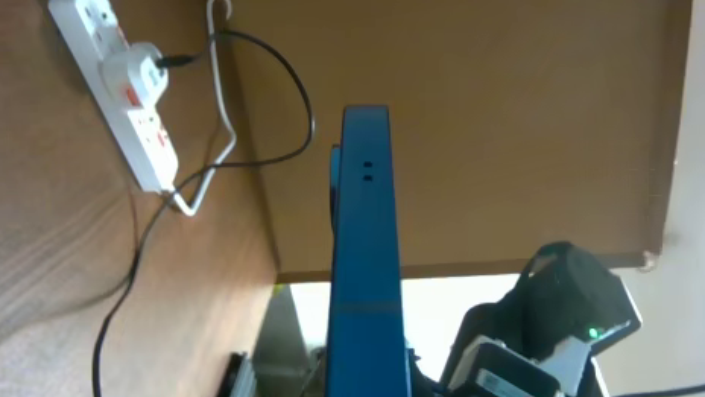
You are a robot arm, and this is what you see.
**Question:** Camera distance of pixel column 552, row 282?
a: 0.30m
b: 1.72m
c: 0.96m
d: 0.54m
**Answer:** a

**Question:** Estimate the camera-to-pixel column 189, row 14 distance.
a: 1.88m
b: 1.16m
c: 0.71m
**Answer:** c

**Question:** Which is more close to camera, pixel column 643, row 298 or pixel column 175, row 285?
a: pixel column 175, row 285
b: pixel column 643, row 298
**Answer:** a

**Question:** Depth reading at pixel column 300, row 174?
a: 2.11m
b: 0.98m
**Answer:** b

